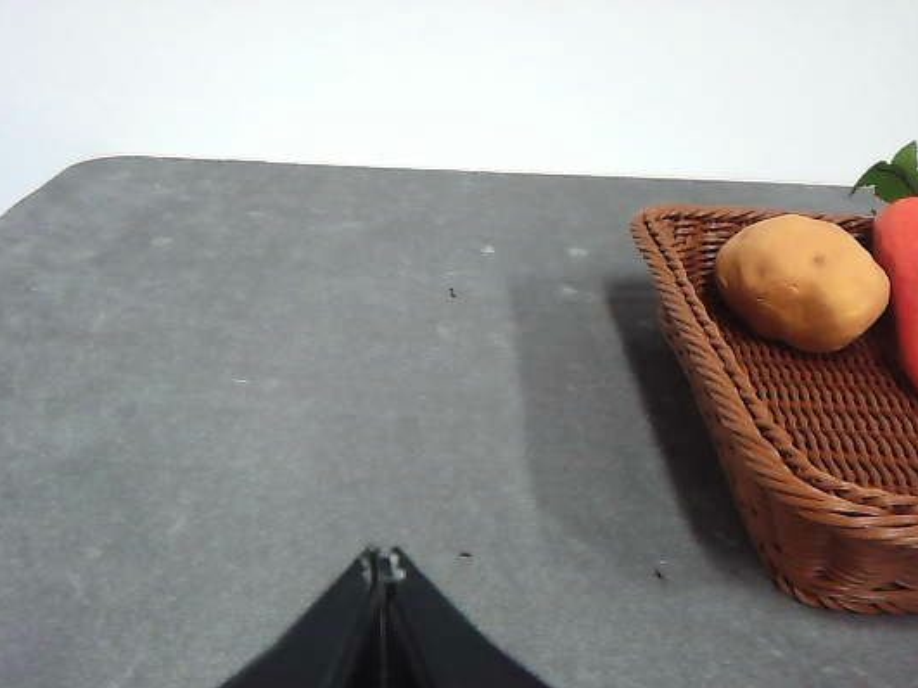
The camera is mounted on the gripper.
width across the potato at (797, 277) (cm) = 8.0
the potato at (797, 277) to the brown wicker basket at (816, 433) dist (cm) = 8.5
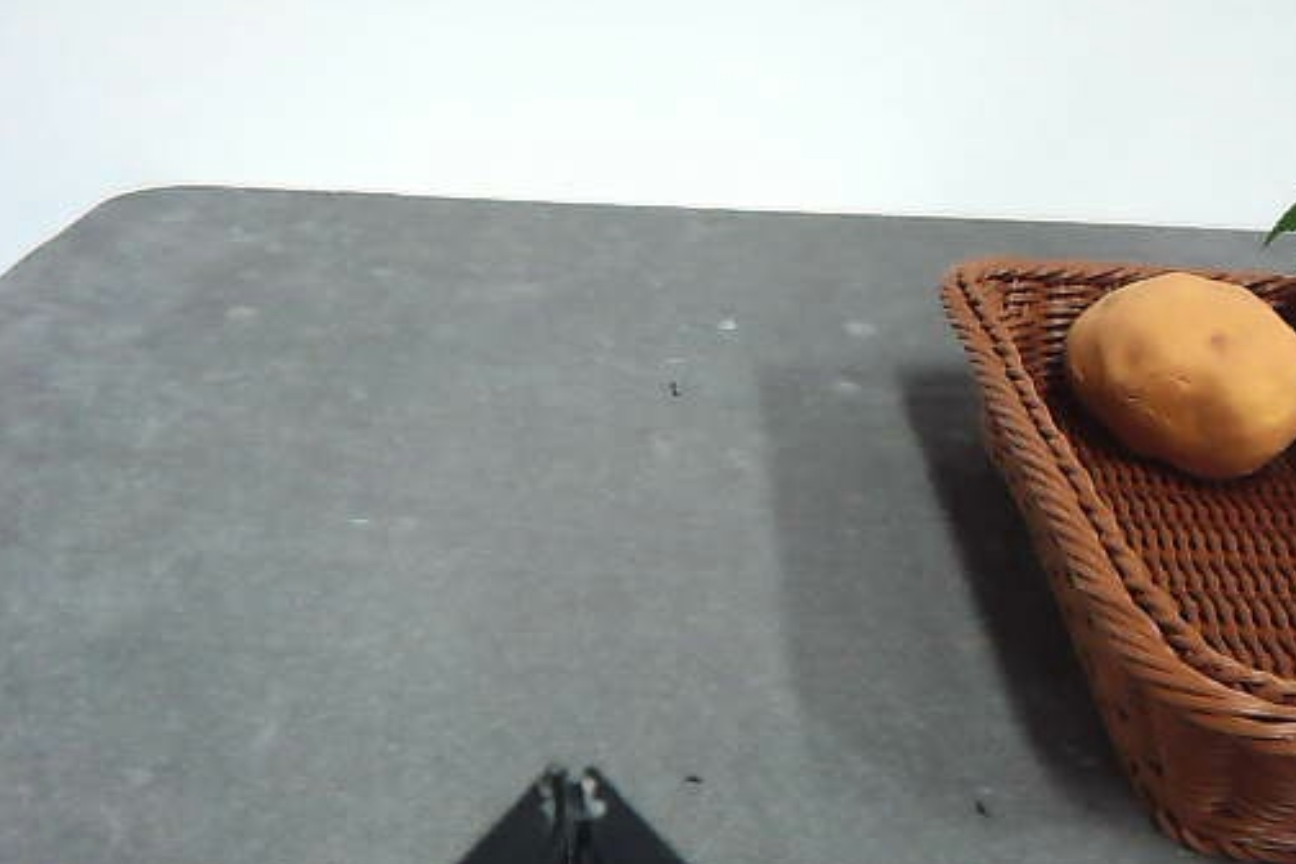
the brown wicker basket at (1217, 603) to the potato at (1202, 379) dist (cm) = 8.3
